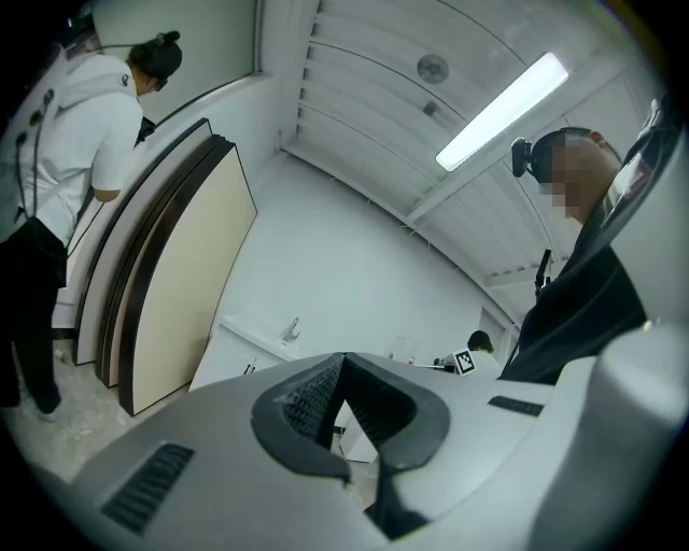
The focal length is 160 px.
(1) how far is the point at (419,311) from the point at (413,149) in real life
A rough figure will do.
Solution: 2.0 meters.
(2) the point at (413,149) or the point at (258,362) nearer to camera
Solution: The point at (258,362).
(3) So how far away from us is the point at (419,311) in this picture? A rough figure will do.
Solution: 2.1 meters.
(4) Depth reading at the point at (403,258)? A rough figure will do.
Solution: 2.2 meters.
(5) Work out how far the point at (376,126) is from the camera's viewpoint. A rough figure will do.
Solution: 1.3 meters.
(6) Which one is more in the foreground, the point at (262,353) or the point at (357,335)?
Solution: The point at (262,353).
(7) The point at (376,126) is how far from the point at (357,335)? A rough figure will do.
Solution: 2.3 meters.
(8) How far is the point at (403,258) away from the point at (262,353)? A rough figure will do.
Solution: 1.9 meters.
